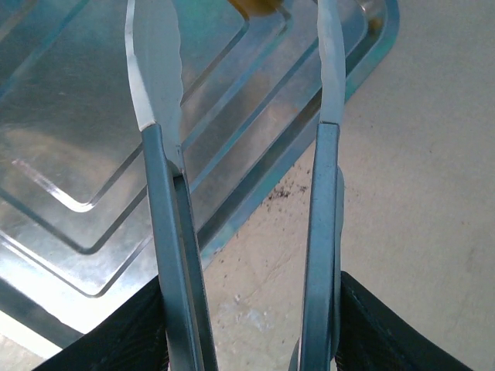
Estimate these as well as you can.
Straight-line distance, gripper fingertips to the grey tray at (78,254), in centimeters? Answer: 16.0 centimeters
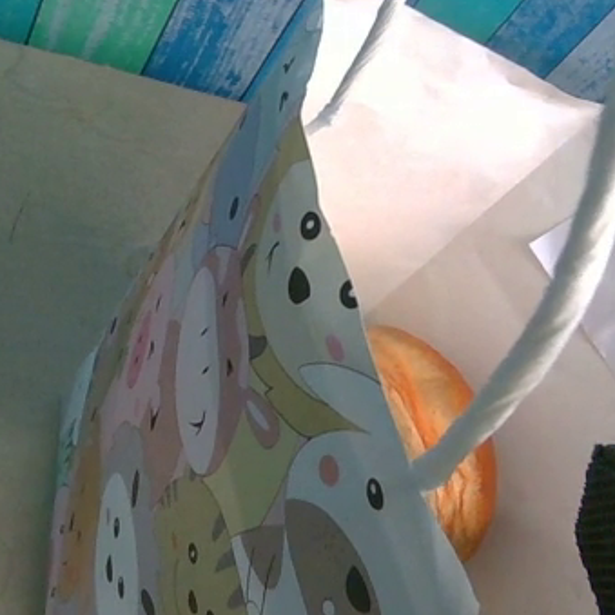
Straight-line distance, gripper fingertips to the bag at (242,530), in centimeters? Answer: 5.2 centimeters
